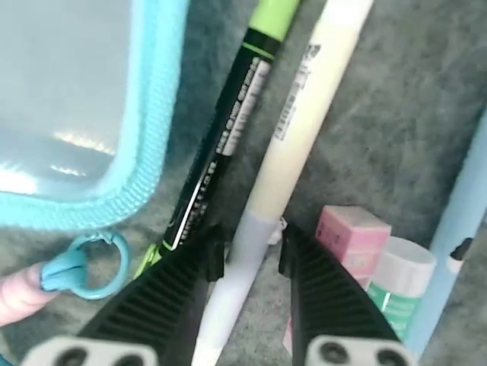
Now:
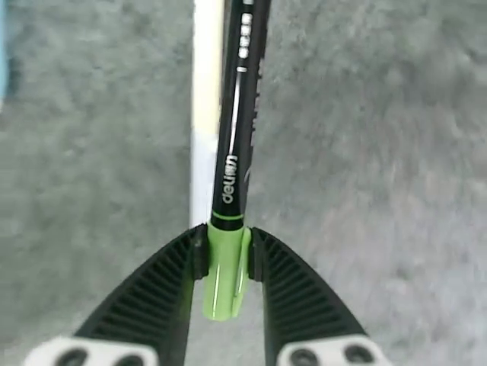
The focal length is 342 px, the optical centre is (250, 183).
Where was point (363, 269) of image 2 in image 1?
out of view
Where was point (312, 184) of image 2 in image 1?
out of view
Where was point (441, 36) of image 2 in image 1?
out of view
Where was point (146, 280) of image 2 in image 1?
on the gripper
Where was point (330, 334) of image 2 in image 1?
on the gripper
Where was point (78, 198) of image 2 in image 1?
out of view
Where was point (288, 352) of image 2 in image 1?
on the gripper
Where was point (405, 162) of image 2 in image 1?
out of view
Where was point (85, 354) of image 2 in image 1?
on the gripper
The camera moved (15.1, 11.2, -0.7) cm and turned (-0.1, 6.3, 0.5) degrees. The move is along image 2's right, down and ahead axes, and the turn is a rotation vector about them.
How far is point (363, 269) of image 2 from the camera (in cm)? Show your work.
In image 1: out of view, so can't triangulate
Depth ≈ 20.4 cm
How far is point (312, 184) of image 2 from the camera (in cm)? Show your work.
In image 1: out of view, so can't triangulate
Depth ≈ 18.3 cm
